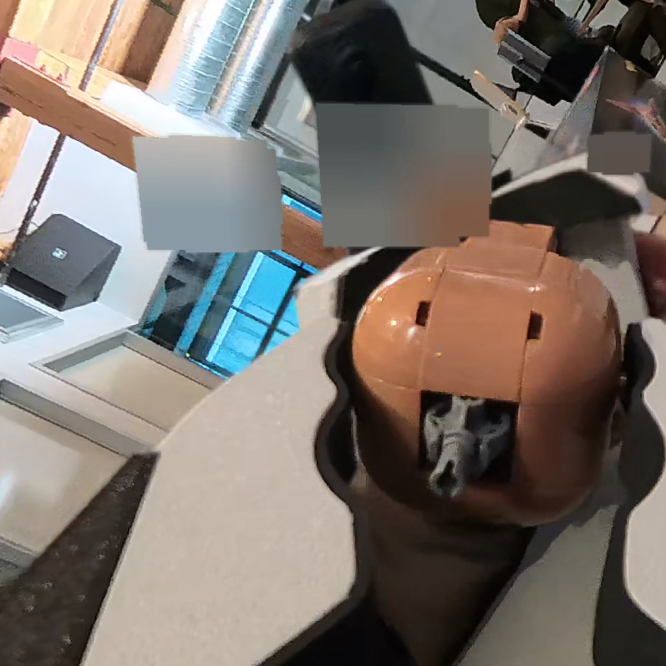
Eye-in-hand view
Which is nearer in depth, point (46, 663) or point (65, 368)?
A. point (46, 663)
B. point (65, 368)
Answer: A.
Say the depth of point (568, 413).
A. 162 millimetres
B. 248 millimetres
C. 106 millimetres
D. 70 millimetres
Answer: C.
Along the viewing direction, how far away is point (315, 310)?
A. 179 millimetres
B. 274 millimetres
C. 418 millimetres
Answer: A.
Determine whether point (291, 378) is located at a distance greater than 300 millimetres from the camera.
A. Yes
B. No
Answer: B.
